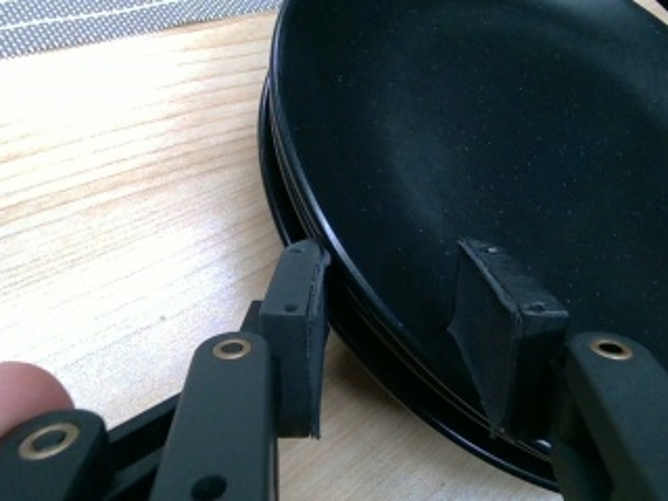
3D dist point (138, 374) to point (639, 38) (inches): 9
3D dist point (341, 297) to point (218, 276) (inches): 2
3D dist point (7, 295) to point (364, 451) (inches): 4
